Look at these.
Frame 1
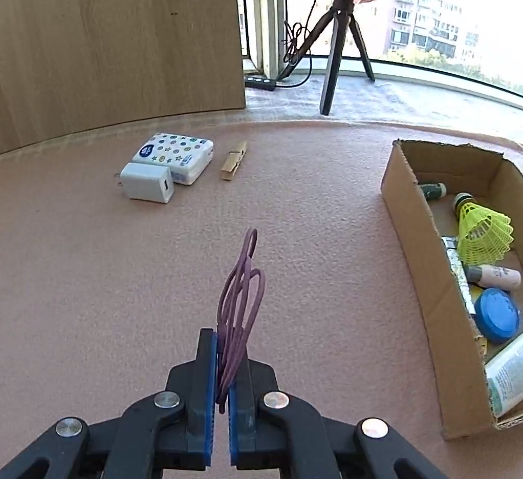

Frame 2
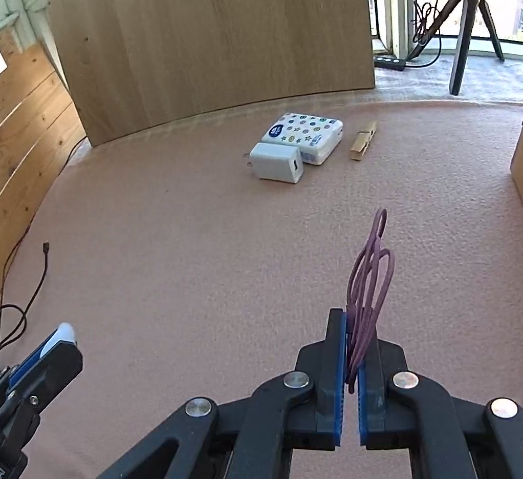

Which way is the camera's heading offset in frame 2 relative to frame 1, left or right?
left

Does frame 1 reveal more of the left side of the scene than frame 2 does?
no

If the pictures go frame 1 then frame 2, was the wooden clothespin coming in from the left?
yes

